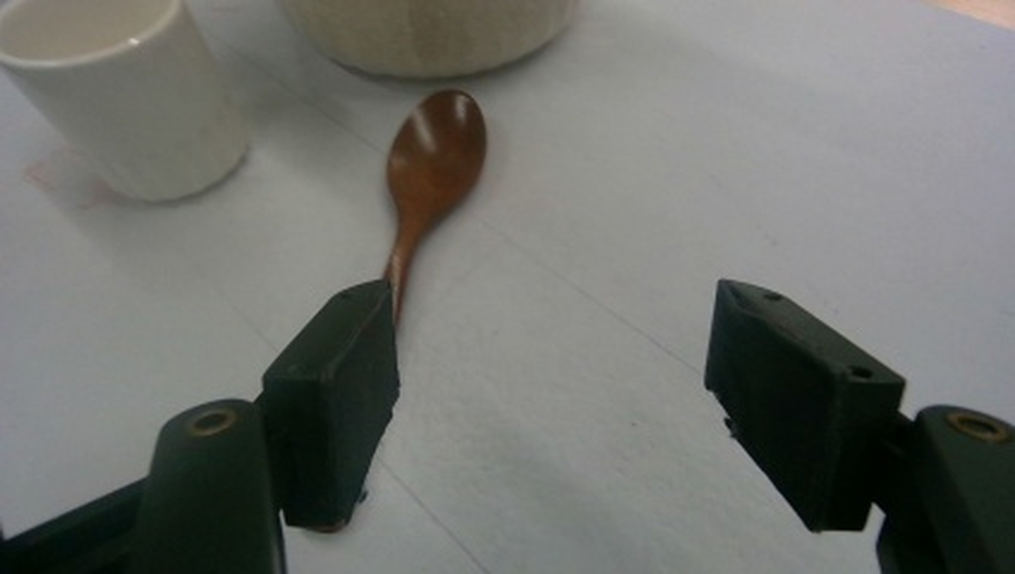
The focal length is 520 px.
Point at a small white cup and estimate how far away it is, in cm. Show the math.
Pixel: (106, 60)
Opposite edges: (53, 122), (205, 46)
Size in pixels = sqrt((205 - 53)^2 + (122 - 46)^2) = 170 px
Real size ≈ 5.8 cm
Depth = focal length * real size / size in pixels = 520 * 5.8 / 170 = 17.7 cm
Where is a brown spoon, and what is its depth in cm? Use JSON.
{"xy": [439, 149], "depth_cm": 22.1}
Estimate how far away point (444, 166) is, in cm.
21.9
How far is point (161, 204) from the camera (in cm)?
22.3
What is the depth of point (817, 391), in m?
0.071
